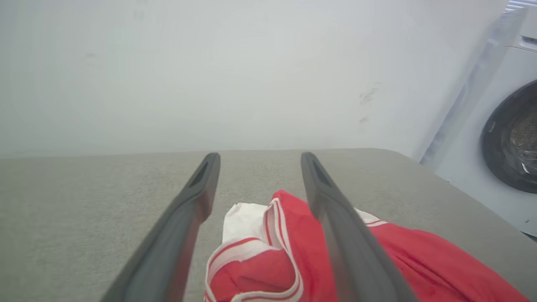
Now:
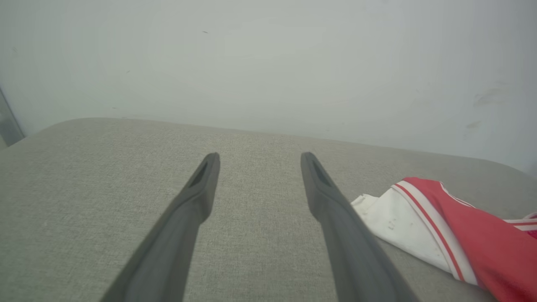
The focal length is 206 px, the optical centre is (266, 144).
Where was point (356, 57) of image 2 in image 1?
[253, 71]
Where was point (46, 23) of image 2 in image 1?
out of view
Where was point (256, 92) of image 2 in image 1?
[159, 111]
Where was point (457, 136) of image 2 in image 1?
[353, 131]
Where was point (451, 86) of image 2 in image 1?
[339, 90]
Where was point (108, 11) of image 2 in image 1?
out of view
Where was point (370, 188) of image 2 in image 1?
[259, 192]
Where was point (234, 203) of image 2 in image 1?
[110, 237]
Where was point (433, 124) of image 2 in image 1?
[332, 124]
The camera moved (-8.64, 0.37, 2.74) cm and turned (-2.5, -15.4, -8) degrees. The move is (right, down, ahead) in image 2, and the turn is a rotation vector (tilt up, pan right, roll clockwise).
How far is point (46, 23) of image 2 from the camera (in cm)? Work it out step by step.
Match in image 1: out of view, so can't triangulate
Estimated depth ≈ 45.8 cm
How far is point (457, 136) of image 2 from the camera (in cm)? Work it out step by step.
Match in image 1: (353, 131)
Lens distortion: too large to triangulate
Estimated depth ≈ 66.4 cm
